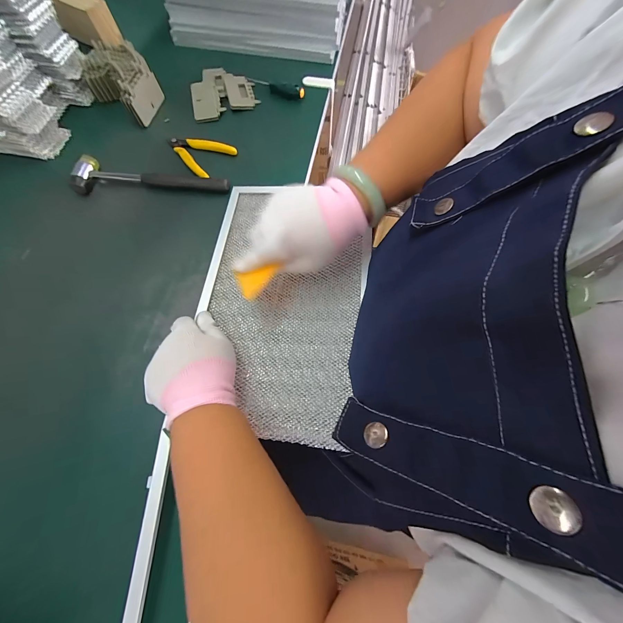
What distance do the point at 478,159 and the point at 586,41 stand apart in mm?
71

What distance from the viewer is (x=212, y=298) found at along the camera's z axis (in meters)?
0.342

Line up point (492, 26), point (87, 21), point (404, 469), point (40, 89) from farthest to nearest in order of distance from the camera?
point (87, 21) → point (40, 89) → point (492, 26) → point (404, 469)

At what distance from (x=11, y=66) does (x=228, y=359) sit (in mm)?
609

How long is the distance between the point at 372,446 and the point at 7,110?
637mm

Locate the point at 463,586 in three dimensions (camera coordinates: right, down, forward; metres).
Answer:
(0.066, 0.119, 0.115)

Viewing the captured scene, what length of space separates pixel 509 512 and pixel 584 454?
0.118 ft

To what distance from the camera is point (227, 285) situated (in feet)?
1.156

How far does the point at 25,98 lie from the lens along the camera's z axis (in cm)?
39.4

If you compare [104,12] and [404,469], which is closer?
[404,469]

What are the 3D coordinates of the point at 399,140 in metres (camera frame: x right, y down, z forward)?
(0.092, -0.179, 0.276)

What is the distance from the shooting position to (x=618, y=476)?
0.093 metres

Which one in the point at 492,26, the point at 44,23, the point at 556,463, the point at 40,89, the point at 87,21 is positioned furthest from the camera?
the point at 87,21

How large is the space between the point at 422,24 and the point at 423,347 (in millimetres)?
1124

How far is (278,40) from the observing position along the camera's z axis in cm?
52.7

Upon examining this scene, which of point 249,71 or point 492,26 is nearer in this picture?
point 492,26

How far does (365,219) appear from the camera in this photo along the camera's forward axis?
272 millimetres

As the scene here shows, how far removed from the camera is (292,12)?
489 mm

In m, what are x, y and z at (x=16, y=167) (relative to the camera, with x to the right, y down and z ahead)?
(-0.491, -0.240, 0.440)

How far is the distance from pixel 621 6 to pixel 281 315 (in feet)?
1.100

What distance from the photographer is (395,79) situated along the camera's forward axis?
2.718 ft

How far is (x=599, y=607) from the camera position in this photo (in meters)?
0.082
